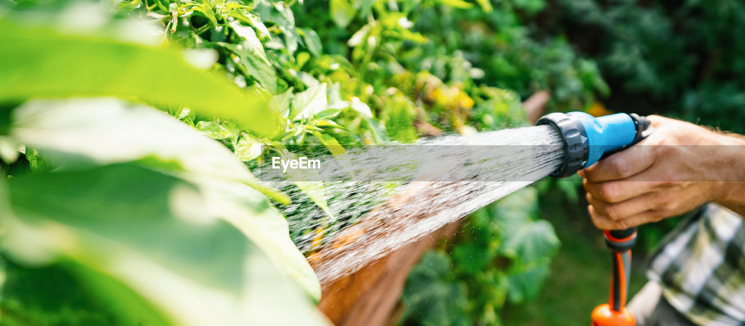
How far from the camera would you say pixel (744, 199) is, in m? Estimated at 0.578 m.
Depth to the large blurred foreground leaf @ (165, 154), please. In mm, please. 175 mm from the camera.
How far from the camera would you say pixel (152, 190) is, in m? Estimated at 0.174 m.
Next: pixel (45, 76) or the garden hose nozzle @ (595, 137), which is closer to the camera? Going with pixel (45, 76).
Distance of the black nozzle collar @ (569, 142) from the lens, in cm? Roughly 45.1 cm from the viewpoint.
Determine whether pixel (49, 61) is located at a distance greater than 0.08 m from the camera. Yes.
